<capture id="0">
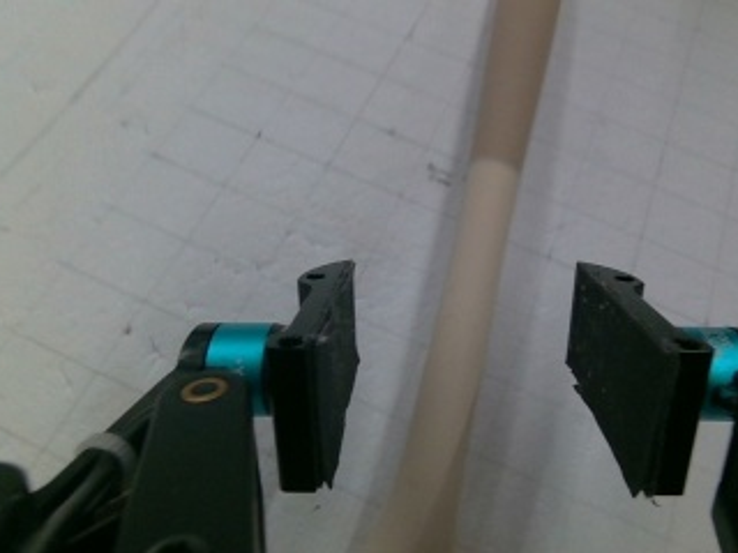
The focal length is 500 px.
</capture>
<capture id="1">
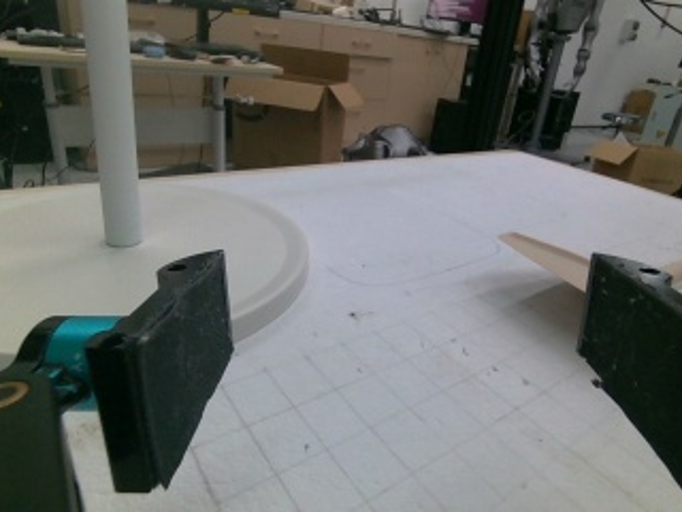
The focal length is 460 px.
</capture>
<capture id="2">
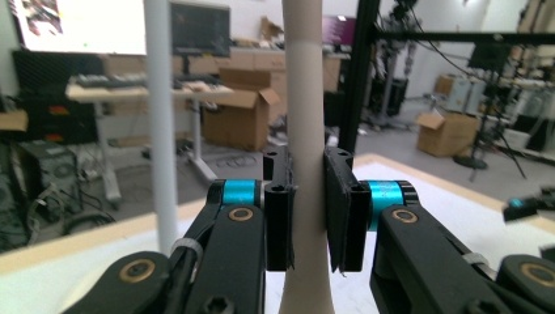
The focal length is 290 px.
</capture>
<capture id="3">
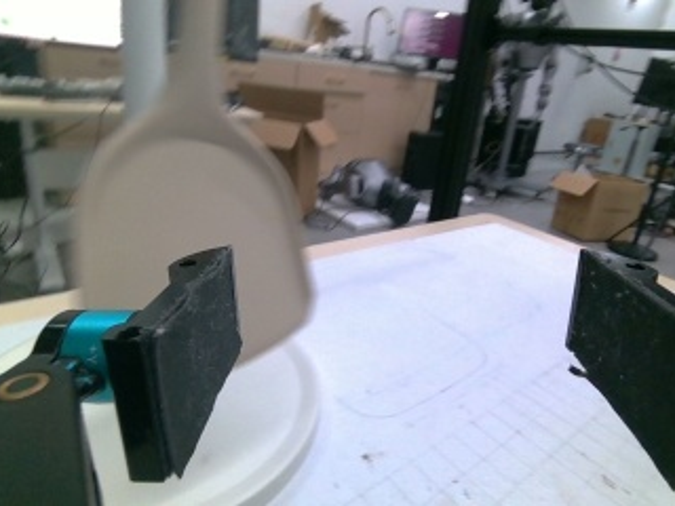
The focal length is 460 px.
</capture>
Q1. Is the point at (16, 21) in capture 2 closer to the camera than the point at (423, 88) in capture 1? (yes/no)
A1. yes

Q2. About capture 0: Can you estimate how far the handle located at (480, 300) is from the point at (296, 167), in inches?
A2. ~2.6 inches

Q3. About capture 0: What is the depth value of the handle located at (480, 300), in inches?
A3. ~5.4 inches

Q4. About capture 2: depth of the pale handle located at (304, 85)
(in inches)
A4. ~3.9 inches

